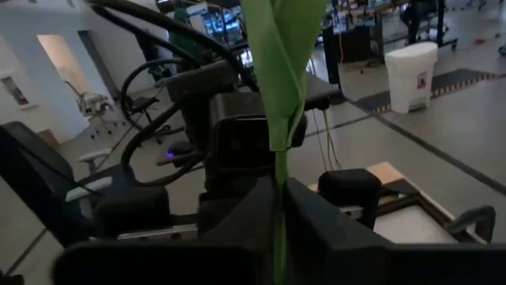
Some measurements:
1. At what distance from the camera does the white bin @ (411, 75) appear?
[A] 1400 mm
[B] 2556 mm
B
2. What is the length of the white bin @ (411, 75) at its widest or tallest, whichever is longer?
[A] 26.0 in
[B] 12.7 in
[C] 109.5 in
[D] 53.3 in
A
